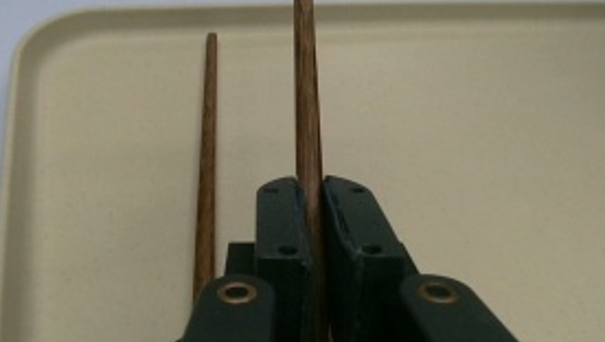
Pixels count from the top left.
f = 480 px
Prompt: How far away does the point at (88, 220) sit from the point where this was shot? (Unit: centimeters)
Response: It's about 14.8 centimeters away.

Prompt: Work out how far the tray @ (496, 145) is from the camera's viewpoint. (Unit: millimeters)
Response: Close to 215 millimeters.

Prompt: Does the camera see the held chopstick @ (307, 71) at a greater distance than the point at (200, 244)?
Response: no

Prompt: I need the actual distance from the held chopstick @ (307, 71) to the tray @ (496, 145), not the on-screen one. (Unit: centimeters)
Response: ~12.3 centimeters

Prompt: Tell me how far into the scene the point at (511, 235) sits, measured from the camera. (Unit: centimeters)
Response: That's 18.3 centimeters.

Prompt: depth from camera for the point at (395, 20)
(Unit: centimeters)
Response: It's about 26.0 centimeters away.

